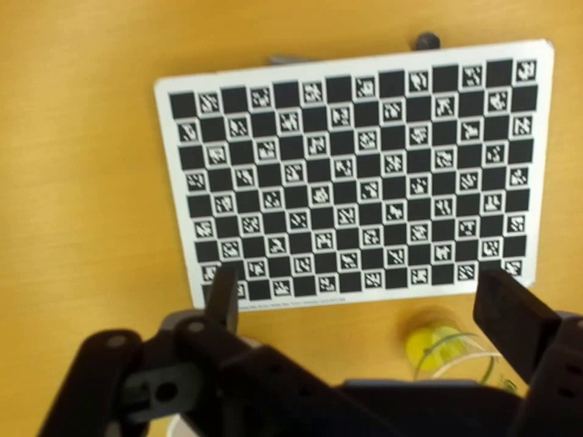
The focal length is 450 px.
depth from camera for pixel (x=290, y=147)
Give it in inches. 13.9 in
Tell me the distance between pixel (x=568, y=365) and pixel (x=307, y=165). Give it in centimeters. 27.8 cm
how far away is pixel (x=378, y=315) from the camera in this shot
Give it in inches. 16.1 in
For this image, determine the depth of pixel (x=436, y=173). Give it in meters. 0.363 m
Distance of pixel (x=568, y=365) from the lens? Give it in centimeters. 9.5 cm
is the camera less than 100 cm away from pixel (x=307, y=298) yes
